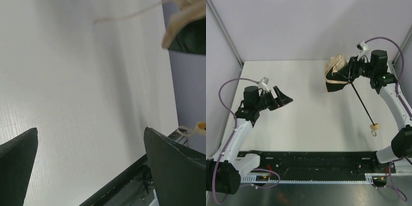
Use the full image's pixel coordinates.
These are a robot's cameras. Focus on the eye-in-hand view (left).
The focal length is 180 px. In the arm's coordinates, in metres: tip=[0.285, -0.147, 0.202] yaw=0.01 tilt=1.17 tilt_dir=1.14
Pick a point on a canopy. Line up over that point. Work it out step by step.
Canopy: pixel (205, 27)
Where the gripper would land: (6, 128)
Gap right in the image ~ 0.199 m
Gap up in the image ~ 0.148 m
Image right, in the arm's axes = (cos(yaw), sin(yaw)) = (cos(0.01), sin(0.01)) = (1.000, 0.010)
Image up, in the arm's axes = (-sin(yaw), cos(yaw)) = (-0.010, 1.000)
Move = gap right * image right + gap up * image up = 0.199 * (1.000, 0.010) + 0.148 * (-0.010, 1.000) = (0.198, 0.150) m
Goal = tip + move = (0.285, -0.147) + (0.198, 0.150) = (0.483, 0.003) m
Distance to move = sqrt(0.198**2 + 0.150**2) = 0.248 m
Lined up to begin with (within 0.02 m)? 0.248 >= 0.02, so no
